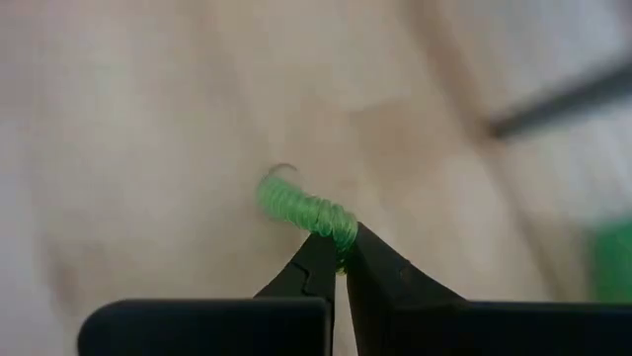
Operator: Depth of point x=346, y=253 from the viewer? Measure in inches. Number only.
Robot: 3.6
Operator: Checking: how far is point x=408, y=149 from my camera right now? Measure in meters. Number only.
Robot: 0.176
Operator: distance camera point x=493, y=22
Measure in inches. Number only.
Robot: 8.7
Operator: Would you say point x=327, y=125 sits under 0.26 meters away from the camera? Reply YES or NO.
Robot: YES
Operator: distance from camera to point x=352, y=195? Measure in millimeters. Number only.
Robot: 160
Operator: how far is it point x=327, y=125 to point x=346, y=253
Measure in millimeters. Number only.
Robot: 88
